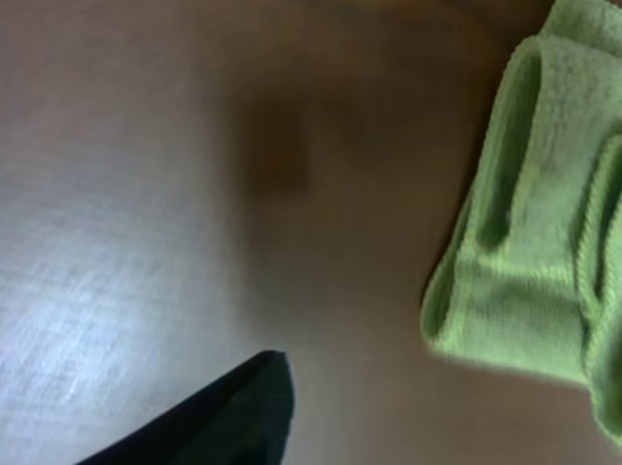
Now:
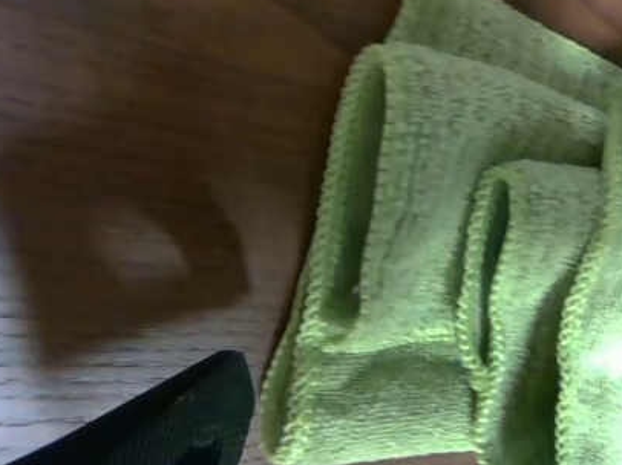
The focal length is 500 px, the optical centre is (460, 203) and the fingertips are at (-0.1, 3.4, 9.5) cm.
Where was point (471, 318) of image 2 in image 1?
[588, 259]
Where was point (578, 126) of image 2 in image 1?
out of view
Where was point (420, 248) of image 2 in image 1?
[554, 195]
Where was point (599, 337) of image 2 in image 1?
out of view
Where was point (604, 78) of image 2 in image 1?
out of view
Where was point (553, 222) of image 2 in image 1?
out of view
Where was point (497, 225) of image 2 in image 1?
[614, 184]
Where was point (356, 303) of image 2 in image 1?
[506, 227]
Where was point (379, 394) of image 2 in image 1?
[513, 308]
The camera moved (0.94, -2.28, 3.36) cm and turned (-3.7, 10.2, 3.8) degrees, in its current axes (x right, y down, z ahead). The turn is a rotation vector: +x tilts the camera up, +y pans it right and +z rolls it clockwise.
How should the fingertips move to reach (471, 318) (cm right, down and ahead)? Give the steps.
Same point in image 1: (588, 259)
Lens distortion: small
Corrected for the turn = (588, 259) rotated by (3.7, -10.2, -3.8) degrees = (498, 220)
Disparity in y = 220 - 318 = -98 px
Pixels from centre = 220 - 203 = 17 px
Depth = (focal length * move down - pixels from centre * move ahead) / disparity = (500 * (-2.28) - 17 * 3.36) / (-98) = (-1140 - 57.12) / (-98) = -1197.12 / (-98) = 12.2 cm
Right of the camera = (x - centre x) * depth / focal length = (471 - 460) * 12.2 / 500 = 0.3 cm
Down from the camera = (y - centre y) * depth / focal length = (318 - 203) * 12.2 / 500 = 2.8 cm
From the fingertips = (right, down, depth) - fingertips = (0.3, 2.8, 12.2) - (-0.1, 3.4, 9.5) = (0.4, -0.6, 2.7) cm
Would closing now pinch that exact spot? no
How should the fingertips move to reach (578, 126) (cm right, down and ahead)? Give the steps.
Same point in image 1: out of view, so can't triangulate
Depth by eye ≈ 13.1 cm
Right of the camera = (x - centre x) * depth / focal length = (578 - 460) * 13.1 / 500 = 3.1 cm
Down from the camera = (y - centre y) * depth / focal length = (126 - 203) * 13.1 / 500 = -2.0 cm
From the fingertips = (right, down, depth) - fingertips = (3.1, -2.0, 13.1) - (-0.1, 3.4, 9.5) = (3.2, -5.4, 3.6) cm
Would closing now pinch that exact spot? no
